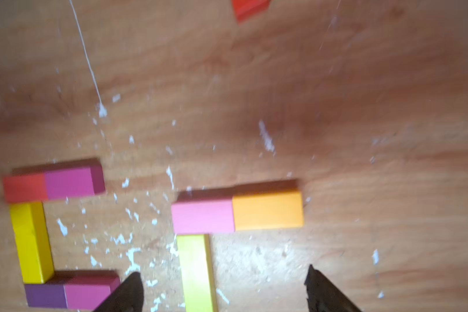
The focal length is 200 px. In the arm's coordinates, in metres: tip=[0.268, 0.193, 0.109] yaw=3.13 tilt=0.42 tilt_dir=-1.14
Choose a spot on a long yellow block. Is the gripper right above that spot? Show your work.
Long yellow block: at (270, 210)
Spot straight below the gripper: (244, 222)
Offset right in the picture ≈ 0.023 m
Offset up in the picture ≈ 0.012 m
Picture right, in the arm's axes = (cos(yaw), sin(yaw)) = (cos(3.13), sin(3.13)) = (-1.000, 0.012)
Picture up, in the arm's axes = (-sin(yaw), cos(yaw)) = (-0.012, -1.000)
Move = offset right × picture right + offset up × picture up = 0.023 × (-1.000, 0.012) + 0.012 × (-0.012, -1.000) = (-0.023, -0.012) m
Target = tip + move = (0.268, 0.193) + (-0.023, -0.012) = (0.245, 0.181) m
Distance to move = √((-0.023)² + (-0.012)²) = 0.026 m
Lined up (within 0.02 m)? 0.026 ≥ 0.02, so no
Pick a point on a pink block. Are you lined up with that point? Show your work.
Pink block: at (202, 216)
Spot straight below the gripper: (244, 222)
Offset right in the picture ≈ -0.039 m
Offset up in the picture ≈ 0.004 m
Picture right, in the arm's axes = (cos(yaw), sin(yaw)) = (cos(3.13), sin(3.13)) = (-1.000, 0.012)
Picture up, in the arm's axes = (-sin(yaw), cos(yaw)) = (-0.012, -1.000)
Move = offset right × picture right + offset up × picture up = -0.039 × (-1.000, 0.012) + 0.004 × (-0.012, -1.000) = (0.039, -0.004) m
Target = tip + move = (0.268, 0.193) + (0.039, -0.004) = (0.307, 0.189) m
Distance to move = √(0.039² + (-0.004)²) = 0.039 m
Lined up (within 0.02 m)? 0.039 ≥ 0.02, so no
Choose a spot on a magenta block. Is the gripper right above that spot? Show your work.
Magenta block: at (78, 182)
Spot straight below the gripper: (244, 222)
Offset right in the picture ≈ -0.175 m
Offset up in the picture ≈ 0.029 m
Picture right, in the arm's axes = (cos(yaw), sin(yaw)) = (cos(3.13), sin(3.13)) = (-1.000, 0.012)
Picture up, in the arm's axes = (-sin(yaw), cos(yaw)) = (-0.012, -1.000)
Move = offset right × picture right + offset up × picture up = -0.175 × (-1.000, 0.012) + 0.029 × (-0.012, -1.000) = (0.175, -0.031) m
Target = tip + move = (0.268, 0.193) + (0.175, -0.031) = (0.443, 0.162) m
Distance to move = √(0.175² + (-0.031)²) = 0.178 m
Lined up (within 0.02 m)? 0.178 ≥ 0.02, so no
